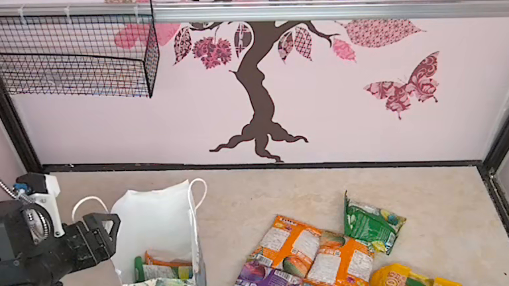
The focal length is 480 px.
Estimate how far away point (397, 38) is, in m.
1.024
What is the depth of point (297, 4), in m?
0.946
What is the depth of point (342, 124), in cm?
120.7
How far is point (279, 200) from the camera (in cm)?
116.5
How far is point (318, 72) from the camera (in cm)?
108.5
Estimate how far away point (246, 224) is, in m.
1.113
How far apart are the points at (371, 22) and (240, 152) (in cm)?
43.6
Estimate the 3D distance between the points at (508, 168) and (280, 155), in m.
0.595
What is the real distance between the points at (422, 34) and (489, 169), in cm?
44.9
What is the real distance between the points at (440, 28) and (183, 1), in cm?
54.0
